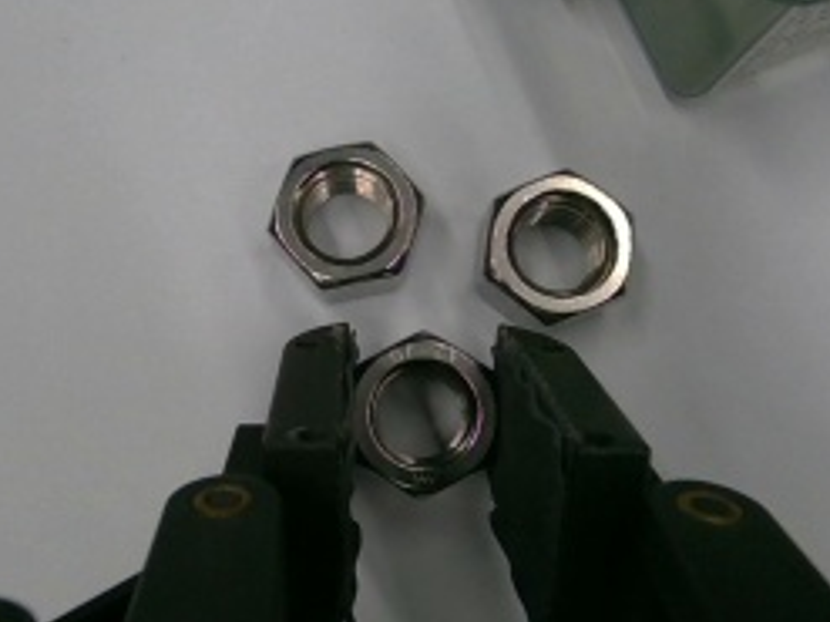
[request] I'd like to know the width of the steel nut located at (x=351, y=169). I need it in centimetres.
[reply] 2.2 cm.
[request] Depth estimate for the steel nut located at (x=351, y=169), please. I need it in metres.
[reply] 0.105 m.
